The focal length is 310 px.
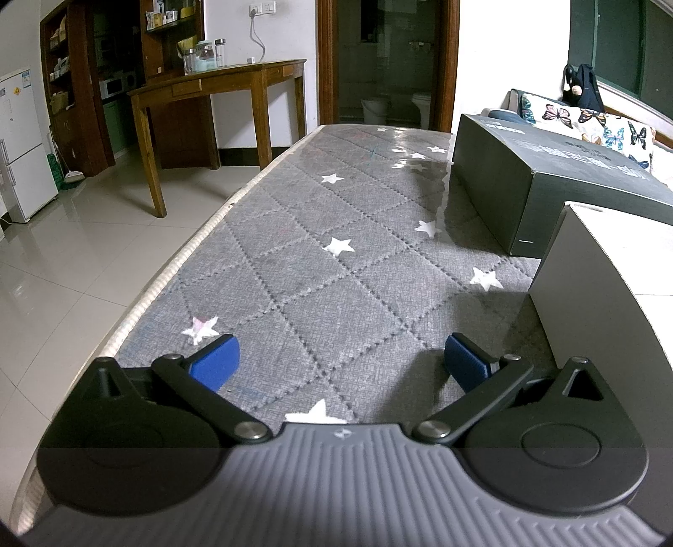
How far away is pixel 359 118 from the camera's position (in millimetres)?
3269

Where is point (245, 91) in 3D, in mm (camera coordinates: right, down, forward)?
(-694, -1216, 1897)

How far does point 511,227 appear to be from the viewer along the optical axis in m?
0.224

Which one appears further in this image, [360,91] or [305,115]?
[360,91]

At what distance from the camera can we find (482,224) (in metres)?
0.270

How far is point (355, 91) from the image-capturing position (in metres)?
3.097

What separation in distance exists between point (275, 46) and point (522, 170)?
6.944 feet

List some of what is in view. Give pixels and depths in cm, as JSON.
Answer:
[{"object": "grey box", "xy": [494, 186], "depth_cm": 25.5}, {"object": "dark cardboard box", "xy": [547, 177], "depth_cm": 18.9}]

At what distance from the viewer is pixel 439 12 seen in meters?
1.510

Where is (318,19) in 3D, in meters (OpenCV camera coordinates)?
(-0.164, -1.569, 1.554)

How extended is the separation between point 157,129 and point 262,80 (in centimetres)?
166.4

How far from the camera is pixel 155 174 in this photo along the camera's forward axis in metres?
1.539

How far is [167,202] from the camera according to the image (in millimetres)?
1832

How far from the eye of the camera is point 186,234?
5.005ft

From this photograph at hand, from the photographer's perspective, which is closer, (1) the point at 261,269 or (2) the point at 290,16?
(1) the point at 261,269

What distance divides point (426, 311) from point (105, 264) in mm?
1769

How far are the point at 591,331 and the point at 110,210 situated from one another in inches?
100.25

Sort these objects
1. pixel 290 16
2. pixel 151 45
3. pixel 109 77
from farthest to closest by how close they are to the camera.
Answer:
pixel 109 77 > pixel 151 45 > pixel 290 16
